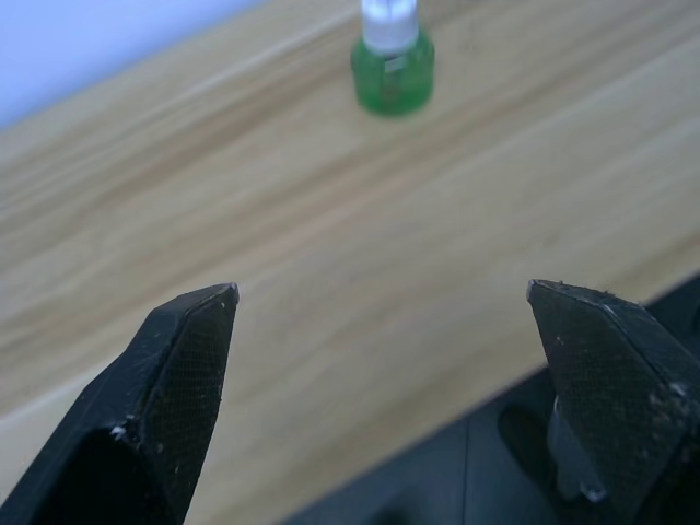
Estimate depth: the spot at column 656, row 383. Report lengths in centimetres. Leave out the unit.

6.1

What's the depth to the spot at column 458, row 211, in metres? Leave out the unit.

0.213

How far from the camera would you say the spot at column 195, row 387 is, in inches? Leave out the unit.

2.9

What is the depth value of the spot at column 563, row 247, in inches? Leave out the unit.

7.8

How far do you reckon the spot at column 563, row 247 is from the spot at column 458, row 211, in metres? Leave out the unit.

0.051

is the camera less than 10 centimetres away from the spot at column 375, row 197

Nope.

